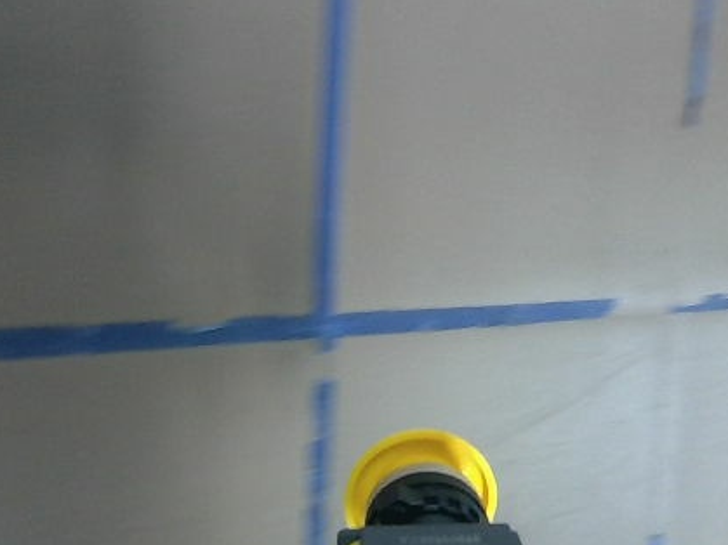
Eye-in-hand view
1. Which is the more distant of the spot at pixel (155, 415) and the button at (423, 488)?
spot at pixel (155, 415)
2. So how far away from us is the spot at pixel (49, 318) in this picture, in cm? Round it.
26
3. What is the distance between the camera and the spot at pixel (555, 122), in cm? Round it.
39
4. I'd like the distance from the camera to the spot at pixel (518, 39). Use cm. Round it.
37
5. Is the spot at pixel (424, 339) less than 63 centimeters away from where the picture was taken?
Yes
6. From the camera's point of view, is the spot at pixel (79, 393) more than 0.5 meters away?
No
